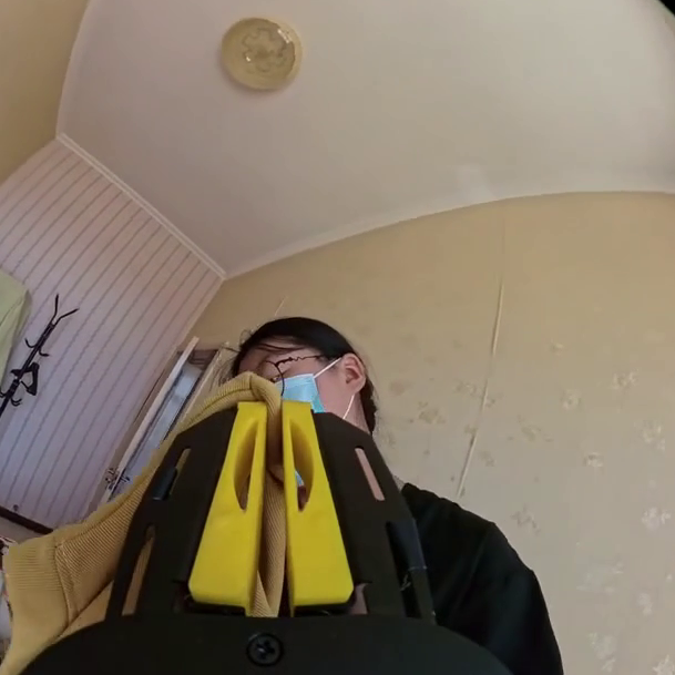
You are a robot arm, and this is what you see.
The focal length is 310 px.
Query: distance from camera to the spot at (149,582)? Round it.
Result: around 0.04 m
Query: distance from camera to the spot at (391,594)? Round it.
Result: around 0.05 m
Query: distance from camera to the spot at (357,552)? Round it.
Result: around 0.06 m
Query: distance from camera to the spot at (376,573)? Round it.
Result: around 0.06 m
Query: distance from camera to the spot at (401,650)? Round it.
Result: around 0.04 m
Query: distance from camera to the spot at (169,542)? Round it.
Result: around 0.05 m
